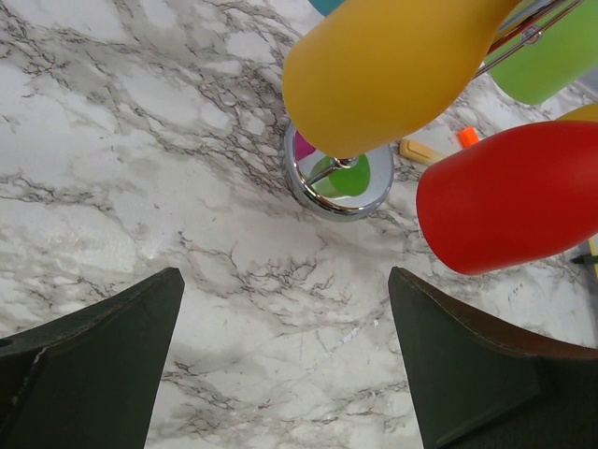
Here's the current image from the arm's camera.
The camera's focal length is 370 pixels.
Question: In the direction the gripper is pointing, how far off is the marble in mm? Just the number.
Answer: 231

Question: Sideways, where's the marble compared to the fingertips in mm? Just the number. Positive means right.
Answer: -149

